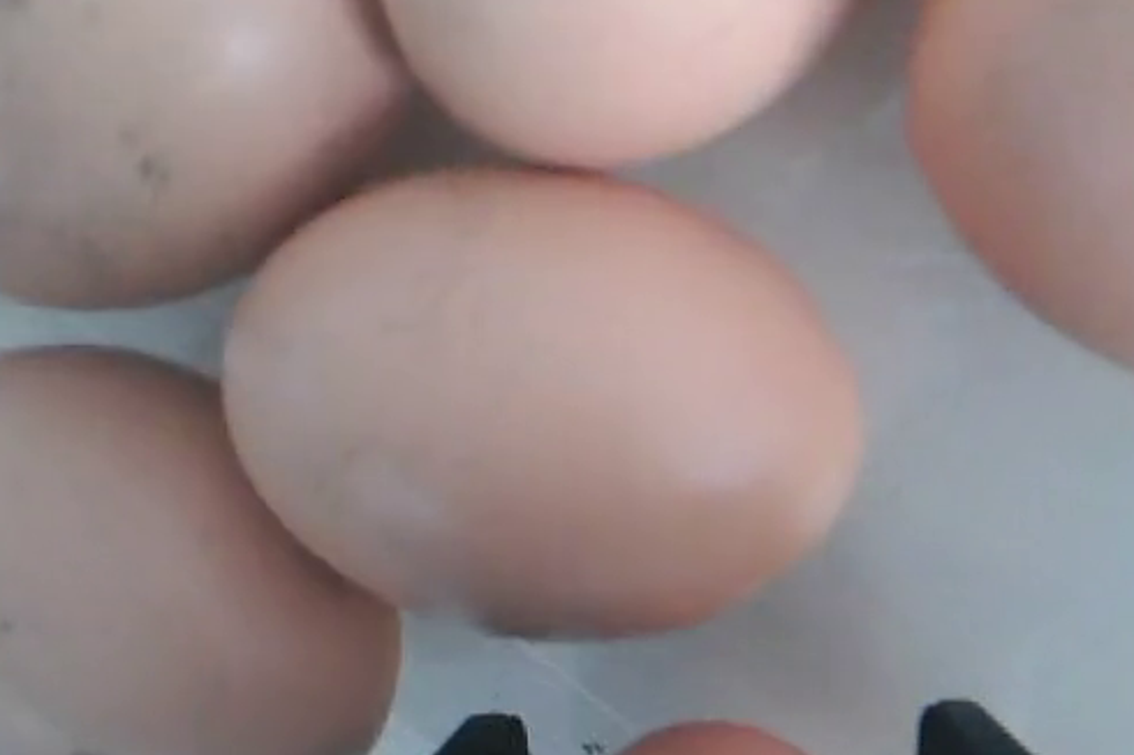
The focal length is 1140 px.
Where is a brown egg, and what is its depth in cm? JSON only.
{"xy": [542, 406], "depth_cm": 9.0}
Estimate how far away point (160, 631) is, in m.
0.107
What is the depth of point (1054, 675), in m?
0.125
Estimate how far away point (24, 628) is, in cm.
10.6
